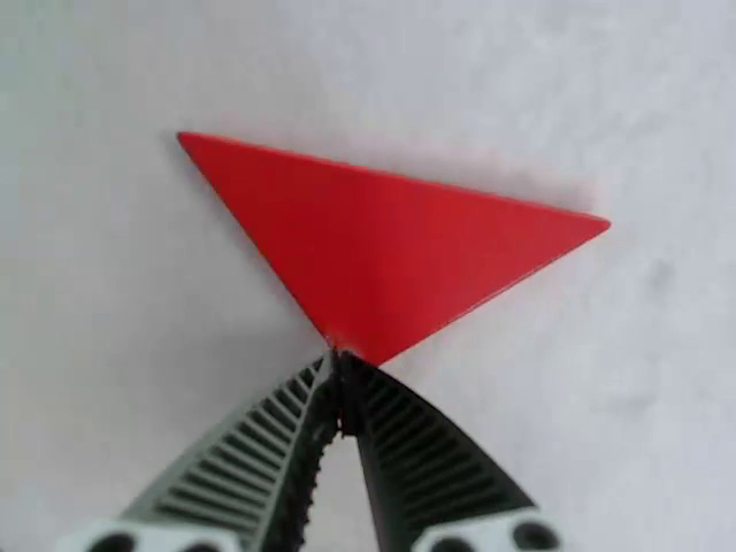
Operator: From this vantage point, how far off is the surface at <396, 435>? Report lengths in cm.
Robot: 9.8 centimetres
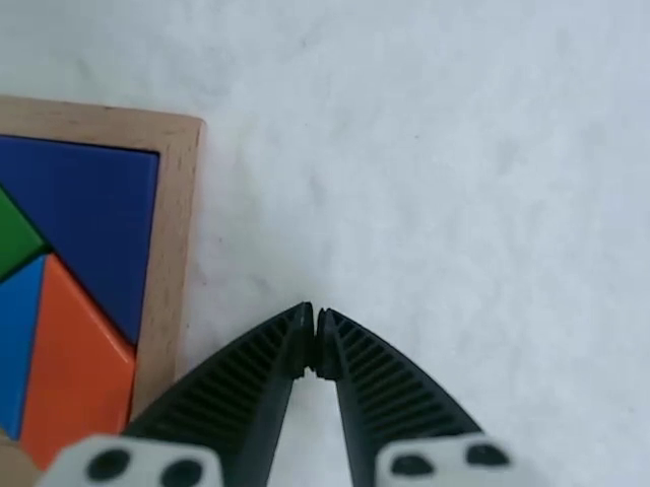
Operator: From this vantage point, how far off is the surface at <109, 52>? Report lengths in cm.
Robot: 12.0 centimetres
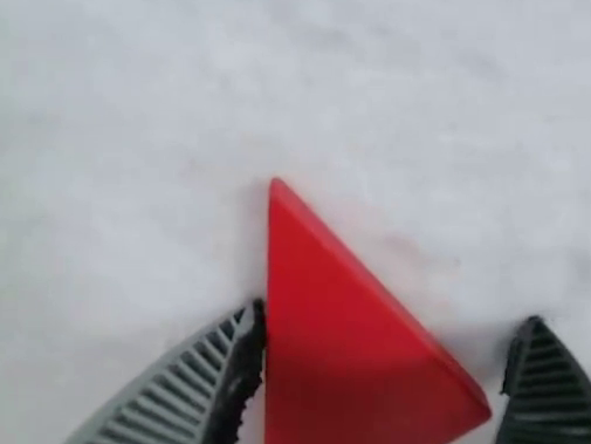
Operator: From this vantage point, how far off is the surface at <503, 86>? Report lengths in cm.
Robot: 10.1 centimetres
